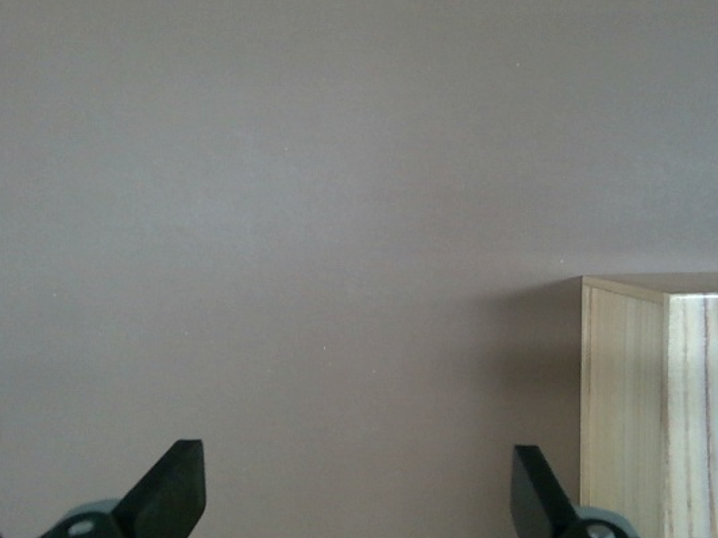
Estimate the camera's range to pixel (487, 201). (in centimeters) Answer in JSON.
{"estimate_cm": 61.3}
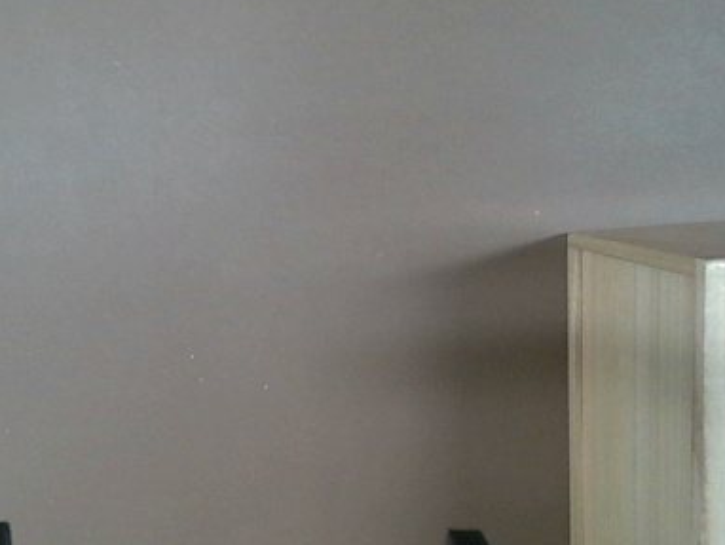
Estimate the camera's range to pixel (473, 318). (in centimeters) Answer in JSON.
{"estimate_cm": 61.4}
